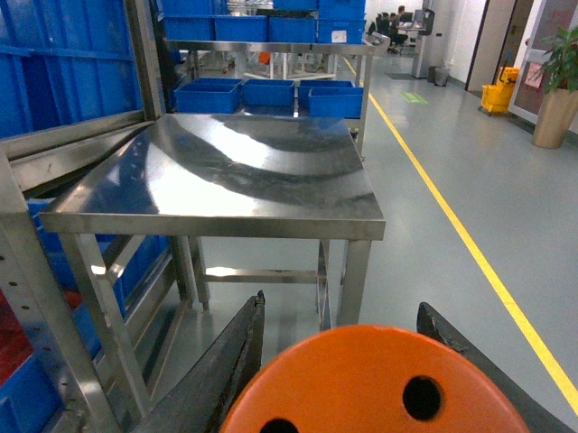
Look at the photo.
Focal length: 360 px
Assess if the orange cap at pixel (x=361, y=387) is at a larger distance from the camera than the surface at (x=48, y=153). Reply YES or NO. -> NO
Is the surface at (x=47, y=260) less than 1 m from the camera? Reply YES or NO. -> YES
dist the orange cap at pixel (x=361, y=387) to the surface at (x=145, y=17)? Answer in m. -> 1.120 m
